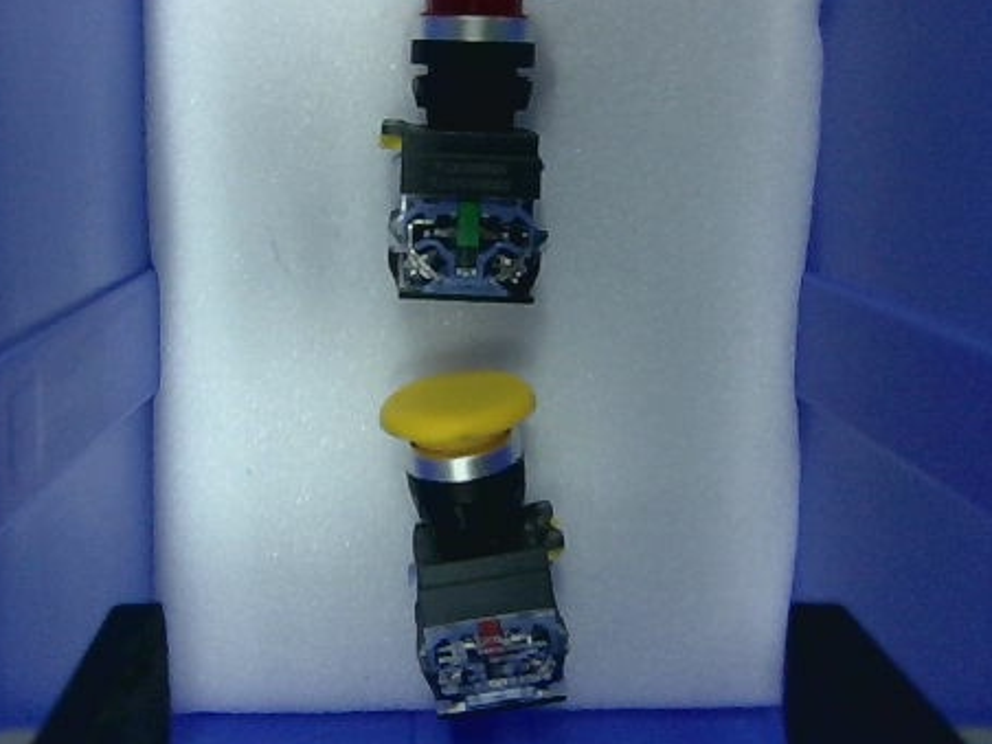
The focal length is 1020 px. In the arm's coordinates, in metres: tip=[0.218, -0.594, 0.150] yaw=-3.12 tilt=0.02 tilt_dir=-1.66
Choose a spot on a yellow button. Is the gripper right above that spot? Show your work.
Yellow button: pixel (461, 413)
Going straight down, the gripper lands at: (461, 467)
Offset right in the picture ≈ 0.000 m
Offset up in the picture ≈ 0.012 m
Picture right, in the arm's axes = (cos(yaw), sin(yaw)) = (cos(-3.12), sin(-3.12)) = (-1.000, -0.022)
Picture up, in the arm's axes = (-sin(yaw), cos(yaw)) = (0.022, -1.000)
Move = offset right × picture right + offset up × picture up = 0.000 × (-1.000, -0.022) + 0.012 × (0.022, -1.000) = (0.000, -0.012) m
Goal = tip + move = (0.218, -0.594) + (0.000, -0.012) = (0.218, -0.606) m
Distance to move = √(0.000² + (-0.012)²) = 0.012 m
Lined up (within 0.02 m)? 0.012 < 0.02, so yes
